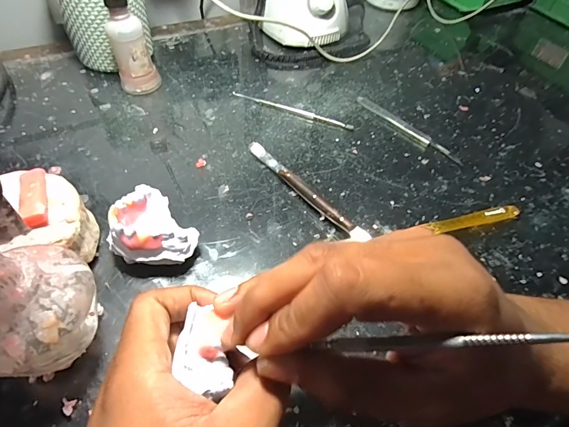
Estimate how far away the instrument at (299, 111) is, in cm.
39.8
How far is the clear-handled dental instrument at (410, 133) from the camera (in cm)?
38.7
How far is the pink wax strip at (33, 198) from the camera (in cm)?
24.8
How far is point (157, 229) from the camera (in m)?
0.244
